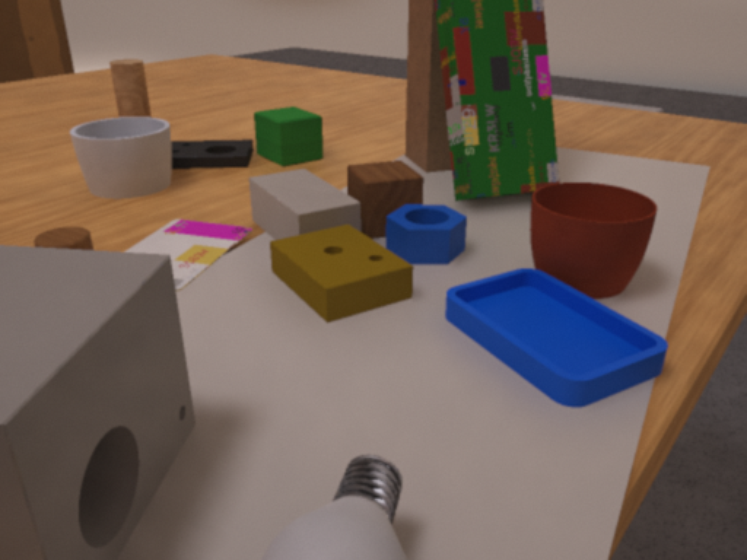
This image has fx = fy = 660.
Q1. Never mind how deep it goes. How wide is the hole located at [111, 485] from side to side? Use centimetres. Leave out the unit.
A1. 3.1

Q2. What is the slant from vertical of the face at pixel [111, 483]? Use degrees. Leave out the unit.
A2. 44

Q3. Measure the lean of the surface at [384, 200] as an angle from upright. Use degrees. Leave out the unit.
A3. 0

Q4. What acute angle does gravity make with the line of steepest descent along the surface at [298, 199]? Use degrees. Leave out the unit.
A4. 90

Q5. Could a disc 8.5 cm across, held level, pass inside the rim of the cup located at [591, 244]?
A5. no

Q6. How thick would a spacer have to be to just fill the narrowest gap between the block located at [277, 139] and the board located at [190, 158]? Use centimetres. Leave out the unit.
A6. 0.4

